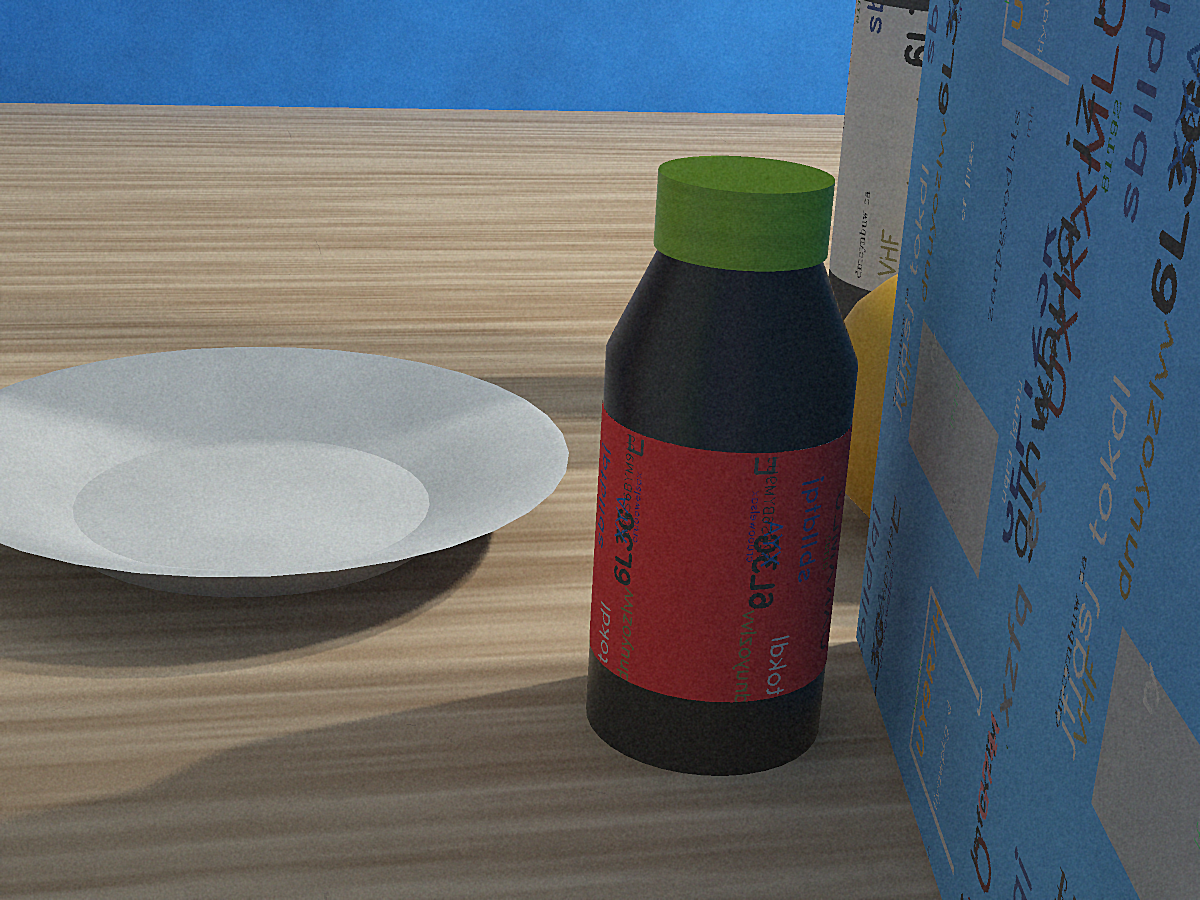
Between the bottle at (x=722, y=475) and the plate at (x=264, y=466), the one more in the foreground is the bottle.
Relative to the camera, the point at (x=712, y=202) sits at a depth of 284 millimetres.
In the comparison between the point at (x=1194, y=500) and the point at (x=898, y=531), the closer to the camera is the point at (x=1194, y=500).
